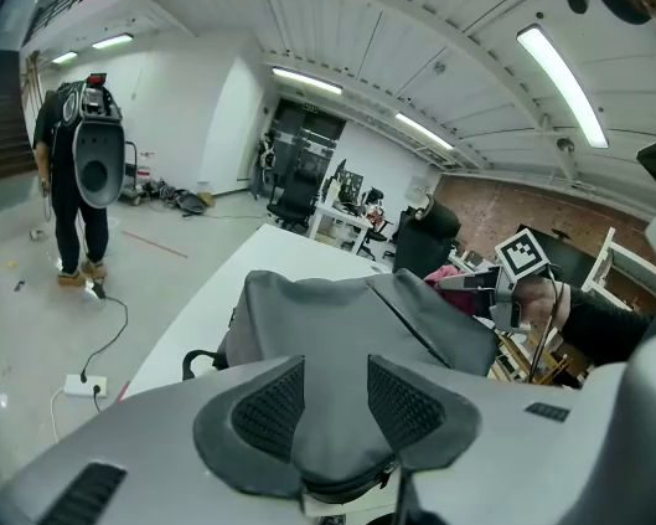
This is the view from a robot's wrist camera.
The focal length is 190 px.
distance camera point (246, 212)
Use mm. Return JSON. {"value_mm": 3142}
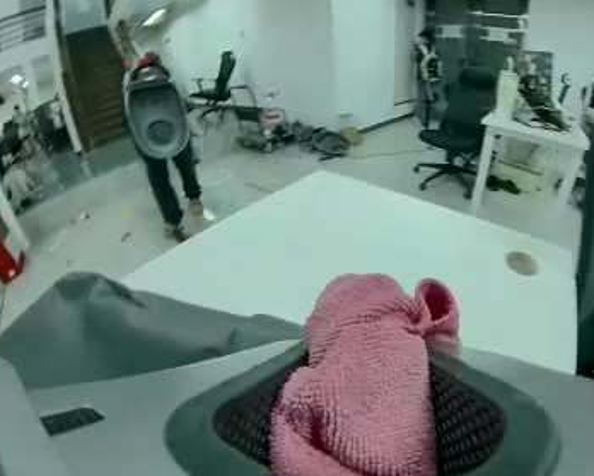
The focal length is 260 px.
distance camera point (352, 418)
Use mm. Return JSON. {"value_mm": 72}
